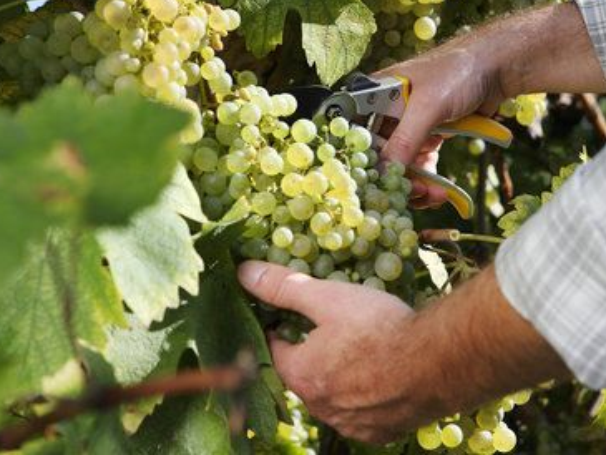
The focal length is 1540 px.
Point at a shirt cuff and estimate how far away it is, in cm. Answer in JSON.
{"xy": [596, 303], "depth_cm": 100.2}
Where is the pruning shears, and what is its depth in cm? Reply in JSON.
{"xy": [392, 105], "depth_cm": 135.0}
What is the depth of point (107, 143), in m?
0.727
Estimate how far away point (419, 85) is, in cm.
138.8
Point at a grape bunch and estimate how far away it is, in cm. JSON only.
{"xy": [131, 42], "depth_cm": 108.2}
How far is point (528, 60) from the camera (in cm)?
150.1
